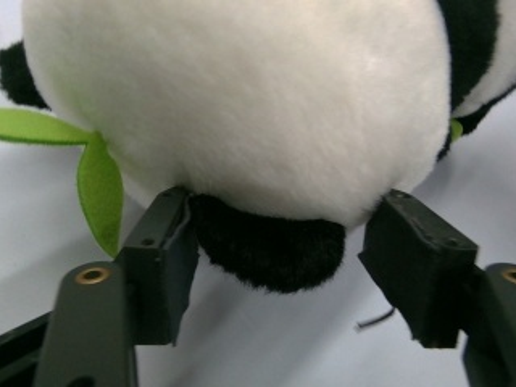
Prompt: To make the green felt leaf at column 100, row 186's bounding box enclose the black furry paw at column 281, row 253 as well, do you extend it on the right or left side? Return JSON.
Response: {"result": "right"}

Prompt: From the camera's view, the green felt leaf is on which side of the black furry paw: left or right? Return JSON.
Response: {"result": "left"}

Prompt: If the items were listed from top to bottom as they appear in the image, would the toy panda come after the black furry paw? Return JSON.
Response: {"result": "no"}

